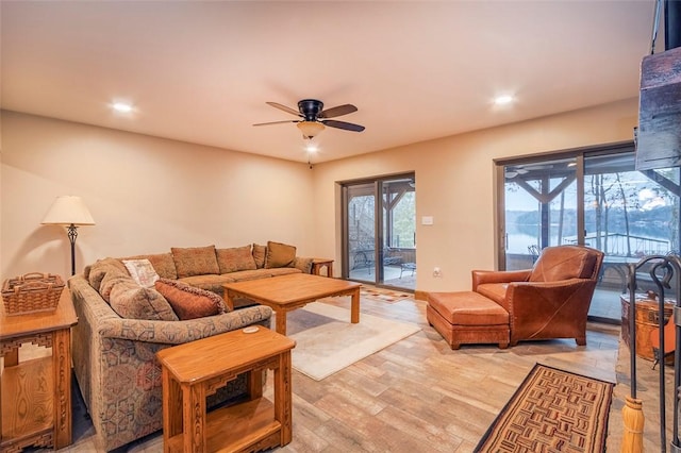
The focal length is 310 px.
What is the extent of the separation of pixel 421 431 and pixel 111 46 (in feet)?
10.9

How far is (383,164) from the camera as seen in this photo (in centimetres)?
550

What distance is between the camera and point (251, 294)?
337 centimetres

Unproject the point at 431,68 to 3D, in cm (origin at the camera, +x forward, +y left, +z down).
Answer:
(260, -75, -131)

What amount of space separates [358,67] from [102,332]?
2490 millimetres

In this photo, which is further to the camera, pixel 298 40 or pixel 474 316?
pixel 474 316

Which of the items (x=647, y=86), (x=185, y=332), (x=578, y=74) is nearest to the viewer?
(x=647, y=86)

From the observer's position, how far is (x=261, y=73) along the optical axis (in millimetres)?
2684

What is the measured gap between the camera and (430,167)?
191 inches

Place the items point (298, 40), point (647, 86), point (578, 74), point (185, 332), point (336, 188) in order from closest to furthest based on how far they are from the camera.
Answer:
1. point (647, 86)
2. point (185, 332)
3. point (298, 40)
4. point (578, 74)
5. point (336, 188)

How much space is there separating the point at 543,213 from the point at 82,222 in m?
5.54

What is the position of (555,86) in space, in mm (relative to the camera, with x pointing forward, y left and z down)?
(2965, -2032, -1320)

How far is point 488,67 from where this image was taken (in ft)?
8.50

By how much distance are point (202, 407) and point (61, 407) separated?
0.95 metres

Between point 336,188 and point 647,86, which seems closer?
point 647,86

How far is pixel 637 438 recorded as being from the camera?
1030 millimetres

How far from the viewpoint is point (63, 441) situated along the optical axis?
5.60 ft

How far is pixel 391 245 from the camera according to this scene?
19.2ft

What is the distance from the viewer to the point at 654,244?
343 centimetres

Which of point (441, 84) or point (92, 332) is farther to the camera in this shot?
point (441, 84)

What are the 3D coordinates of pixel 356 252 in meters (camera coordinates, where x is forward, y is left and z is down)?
(6.40, -0.34, 0.53)

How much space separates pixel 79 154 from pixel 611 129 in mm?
6230

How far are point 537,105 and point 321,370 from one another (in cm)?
353
